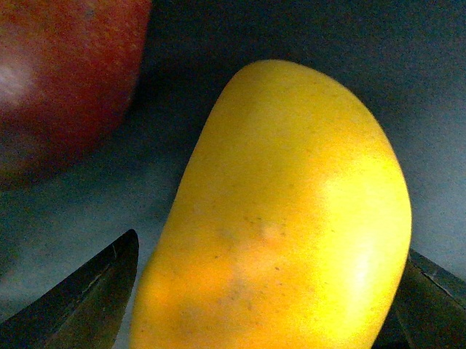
Is 8cm more than the distance from the fingertips to the yellow fruit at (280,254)? Answer in JSON.
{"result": true}

